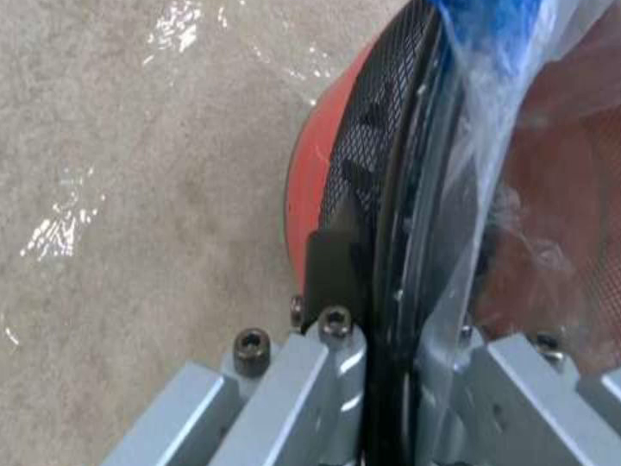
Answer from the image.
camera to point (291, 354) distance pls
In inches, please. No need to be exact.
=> 3 in
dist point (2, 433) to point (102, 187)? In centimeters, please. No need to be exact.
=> 18 cm
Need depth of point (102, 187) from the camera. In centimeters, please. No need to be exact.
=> 40 cm
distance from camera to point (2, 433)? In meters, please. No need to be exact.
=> 0.38 m
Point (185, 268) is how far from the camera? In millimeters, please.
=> 393 mm
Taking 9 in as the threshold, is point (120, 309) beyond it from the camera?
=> yep
